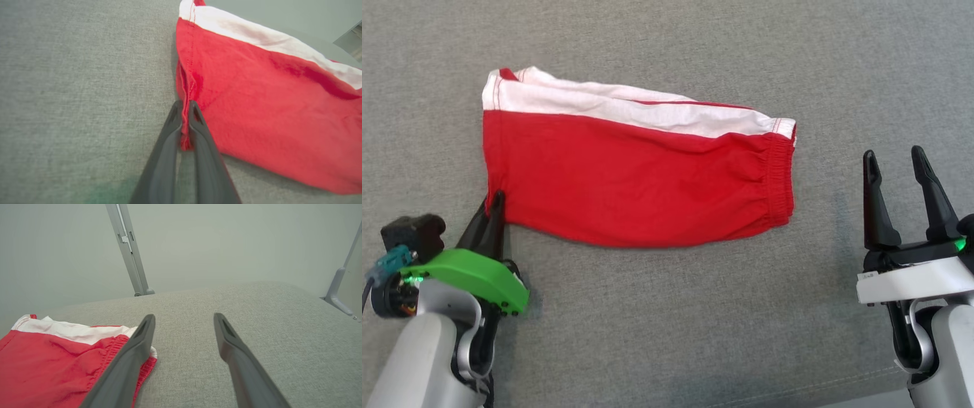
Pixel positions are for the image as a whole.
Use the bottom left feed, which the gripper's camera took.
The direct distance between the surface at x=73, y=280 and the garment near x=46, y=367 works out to 61.0 cm.
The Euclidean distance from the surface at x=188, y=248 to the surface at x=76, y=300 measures 61.7 cm.
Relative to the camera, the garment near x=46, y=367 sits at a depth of 20.5 cm.
